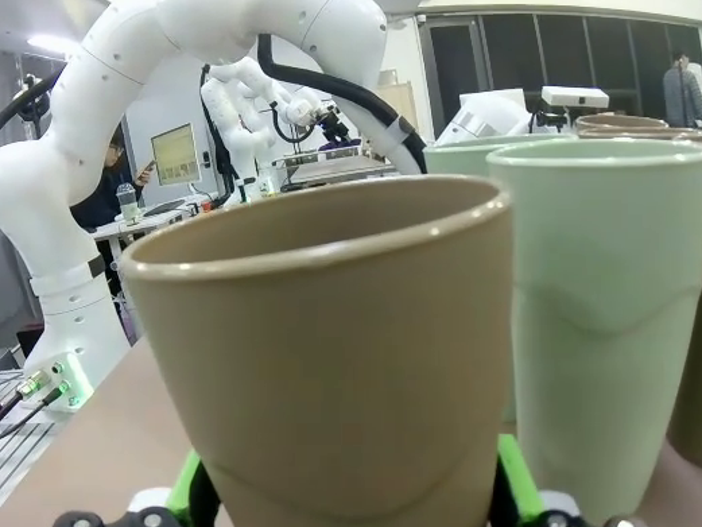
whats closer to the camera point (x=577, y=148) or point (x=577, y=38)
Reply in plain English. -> Point (x=577, y=148), I think.
